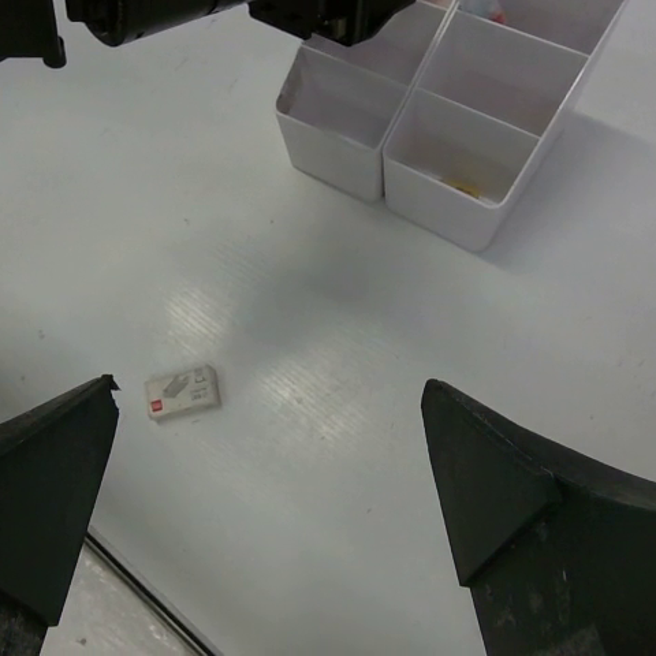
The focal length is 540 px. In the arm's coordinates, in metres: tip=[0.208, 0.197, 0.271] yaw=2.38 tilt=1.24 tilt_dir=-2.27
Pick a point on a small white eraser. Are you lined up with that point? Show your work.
Small white eraser: pixel (186, 392)
Spot straight below the gripper: (347, 476)
Gap right in the picture ~ -0.117 m
Gap up in the picture ~ 0.062 m
Picture right, in the arm's axes = (cos(yaw), sin(yaw)) = (cos(2.38), sin(2.38)) = (-0.724, 0.690)
Picture up, in the arm's axes = (-sin(yaw), cos(yaw)) = (-0.690, -0.724)
Move = gap right * picture right + gap up * picture up = -0.117 * (-0.724, 0.690) + 0.062 * (-0.690, -0.724) = (0.042, -0.126) m
Goal = tip + move = (0.208, 0.197) + (0.042, -0.126) = (0.250, 0.071) m
Distance to move = sqrt(0.042**2 + (-0.126)**2) = 0.133 m
Lined up (within 0.02 m)? 0.133 >= 0.02, so no
